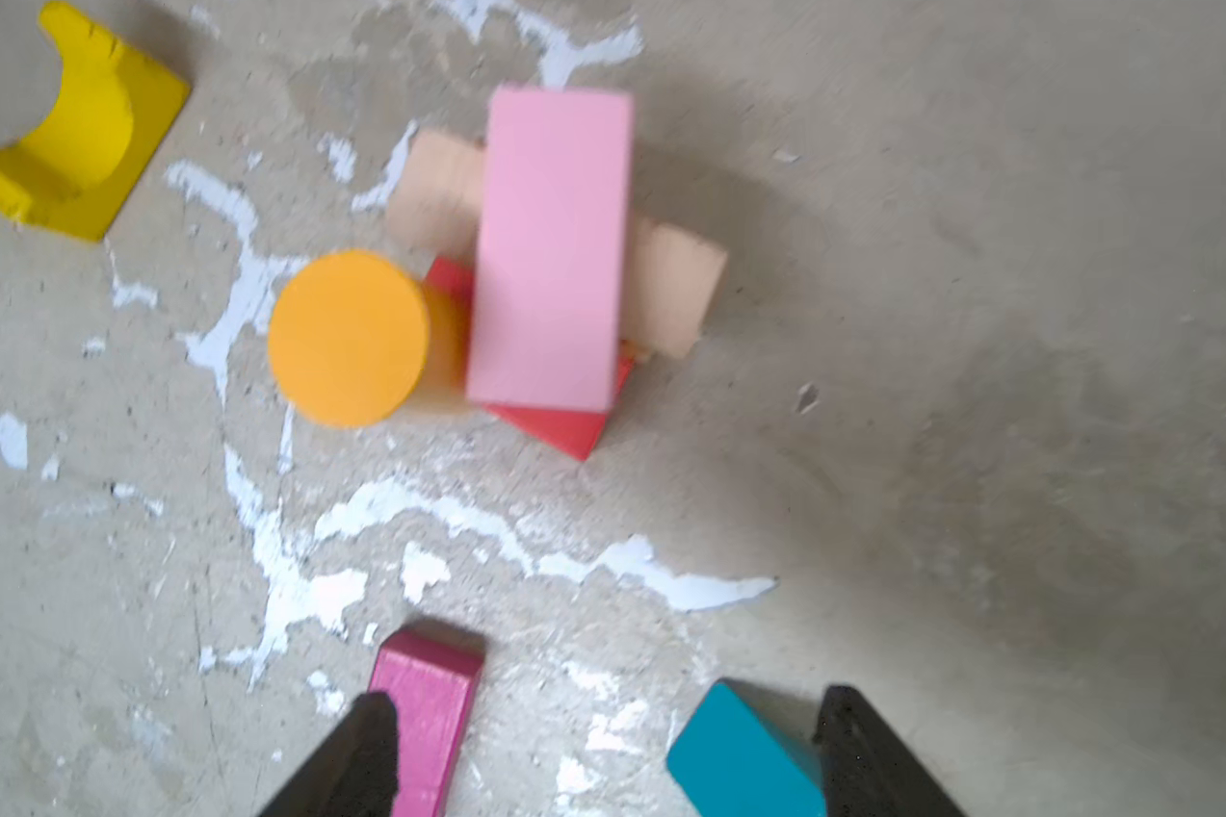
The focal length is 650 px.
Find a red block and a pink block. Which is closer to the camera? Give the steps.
Red block: at (562, 428), depth ≈ 17.0 cm
Pink block: at (557, 164), depth ≈ 13.0 cm
Depths: 13.0 < 17.0
Closer: pink block
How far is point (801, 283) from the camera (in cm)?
19.9
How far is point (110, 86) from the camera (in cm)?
19.5
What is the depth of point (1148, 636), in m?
0.188
